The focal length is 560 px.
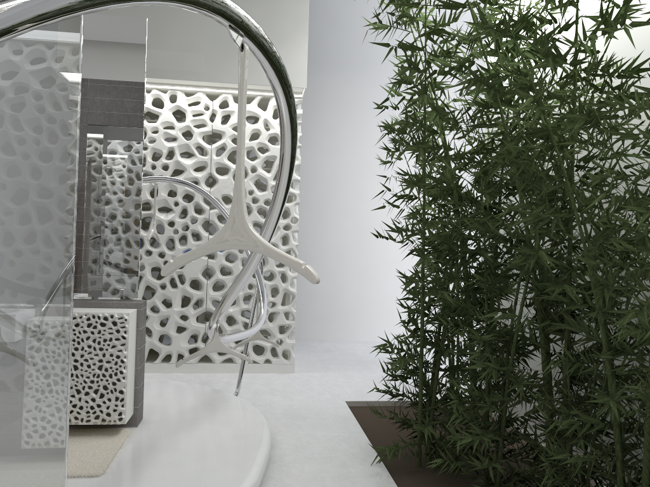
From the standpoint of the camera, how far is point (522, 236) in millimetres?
3143

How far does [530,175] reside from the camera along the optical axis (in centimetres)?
260

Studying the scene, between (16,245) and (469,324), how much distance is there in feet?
9.55

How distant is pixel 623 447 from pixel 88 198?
3588 millimetres

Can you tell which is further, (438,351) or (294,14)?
(294,14)

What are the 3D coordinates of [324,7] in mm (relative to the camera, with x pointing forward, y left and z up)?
(8719, 15, 3652)

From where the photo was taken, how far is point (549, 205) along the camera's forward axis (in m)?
2.86

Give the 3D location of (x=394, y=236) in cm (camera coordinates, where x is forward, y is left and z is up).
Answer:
(883, -109, 10)

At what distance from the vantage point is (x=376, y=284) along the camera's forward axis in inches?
346

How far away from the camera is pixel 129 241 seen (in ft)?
13.0

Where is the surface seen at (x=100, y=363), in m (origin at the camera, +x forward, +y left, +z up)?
(3.56, 1.42, -0.76)

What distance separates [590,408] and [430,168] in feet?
5.12

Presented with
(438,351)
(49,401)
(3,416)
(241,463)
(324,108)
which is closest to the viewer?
(3,416)

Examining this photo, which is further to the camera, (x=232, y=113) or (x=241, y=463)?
(x=232, y=113)

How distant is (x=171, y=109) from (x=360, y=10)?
4.05 m

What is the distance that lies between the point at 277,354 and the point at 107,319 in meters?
3.34

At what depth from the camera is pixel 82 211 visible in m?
3.91

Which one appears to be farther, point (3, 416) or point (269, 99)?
point (269, 99)

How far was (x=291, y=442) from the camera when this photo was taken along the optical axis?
4.07m

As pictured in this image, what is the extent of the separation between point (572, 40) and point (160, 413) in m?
4.00

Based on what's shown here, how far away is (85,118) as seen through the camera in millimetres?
3923

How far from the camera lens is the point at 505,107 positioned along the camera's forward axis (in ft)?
10.4

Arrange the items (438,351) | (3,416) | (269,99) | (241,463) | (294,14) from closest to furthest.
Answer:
(3,416), (241,463), (438,351), (294,14), (269,99)
